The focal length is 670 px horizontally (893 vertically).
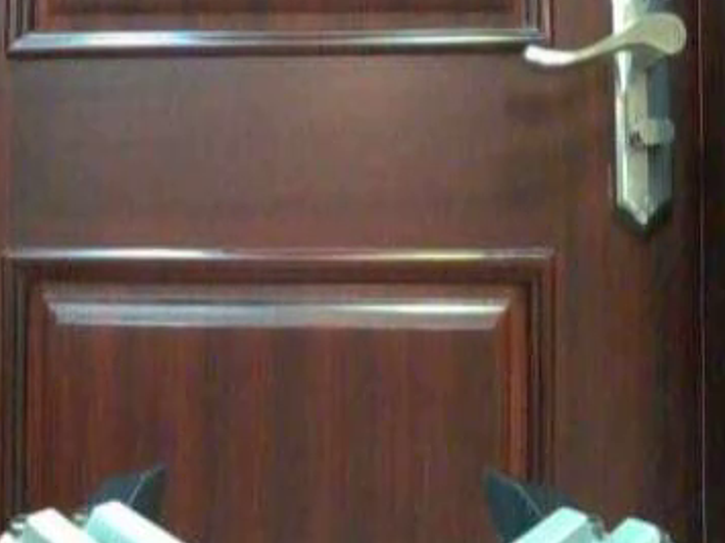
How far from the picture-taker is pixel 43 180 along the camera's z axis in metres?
0.520

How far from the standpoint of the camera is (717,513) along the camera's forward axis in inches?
20.52

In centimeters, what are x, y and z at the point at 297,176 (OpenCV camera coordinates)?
(-5.4, -5.8, 53.4)

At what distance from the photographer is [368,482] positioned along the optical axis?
53.4 cm

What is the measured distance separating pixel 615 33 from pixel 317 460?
331 millimetres

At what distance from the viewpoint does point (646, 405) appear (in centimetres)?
54.5

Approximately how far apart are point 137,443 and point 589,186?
0.397 metres

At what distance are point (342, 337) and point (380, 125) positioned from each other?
13.3 cm

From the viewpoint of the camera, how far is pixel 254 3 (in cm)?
53.7

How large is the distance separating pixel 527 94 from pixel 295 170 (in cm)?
19.3

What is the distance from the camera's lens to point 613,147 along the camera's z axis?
0.549m

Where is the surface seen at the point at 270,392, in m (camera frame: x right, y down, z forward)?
(-0.075, 0.074, 0.530)

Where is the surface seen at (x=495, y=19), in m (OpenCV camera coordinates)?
(0.107, -0.154, 0.548)

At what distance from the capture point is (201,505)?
525mm

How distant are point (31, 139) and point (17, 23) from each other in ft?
0.247

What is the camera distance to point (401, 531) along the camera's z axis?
0.535 meters

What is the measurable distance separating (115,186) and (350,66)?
0.207 meters

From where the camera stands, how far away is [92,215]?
1.715 feet
